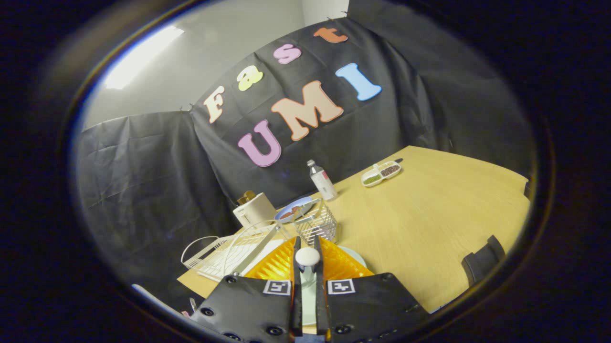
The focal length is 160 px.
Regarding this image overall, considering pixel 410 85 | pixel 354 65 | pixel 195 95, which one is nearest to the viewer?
pixel 410 85

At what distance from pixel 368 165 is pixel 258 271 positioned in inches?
33.74

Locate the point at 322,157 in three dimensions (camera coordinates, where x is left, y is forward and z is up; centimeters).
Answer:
(-7.8, 92.8, 13.8)

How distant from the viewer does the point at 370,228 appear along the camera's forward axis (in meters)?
0.292

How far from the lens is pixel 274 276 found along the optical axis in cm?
7.4

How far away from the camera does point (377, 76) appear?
64.4cm

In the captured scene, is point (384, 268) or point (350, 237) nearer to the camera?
point (384, 268)

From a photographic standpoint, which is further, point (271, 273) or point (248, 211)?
point (248, 211)

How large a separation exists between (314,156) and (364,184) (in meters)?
0.473

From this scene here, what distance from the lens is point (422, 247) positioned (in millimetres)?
161

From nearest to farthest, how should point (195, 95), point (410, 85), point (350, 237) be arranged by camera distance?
point (350, 237), point (410, 85), point (195, 95)

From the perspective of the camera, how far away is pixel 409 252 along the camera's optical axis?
170 mm

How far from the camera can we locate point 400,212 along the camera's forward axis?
0.281m

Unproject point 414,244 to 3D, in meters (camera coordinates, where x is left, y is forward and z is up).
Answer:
(-0.161, 0.179, -0.118)

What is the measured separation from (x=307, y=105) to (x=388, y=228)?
0.868 meters

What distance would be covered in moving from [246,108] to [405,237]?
1.191m

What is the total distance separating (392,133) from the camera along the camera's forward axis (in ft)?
2.364

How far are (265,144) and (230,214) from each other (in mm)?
678

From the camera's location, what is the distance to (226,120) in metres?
1.023

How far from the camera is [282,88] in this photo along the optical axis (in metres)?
0.861

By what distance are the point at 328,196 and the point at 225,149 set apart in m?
0.944

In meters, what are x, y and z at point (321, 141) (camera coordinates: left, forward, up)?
(-0.068, 0.900, 0.242)
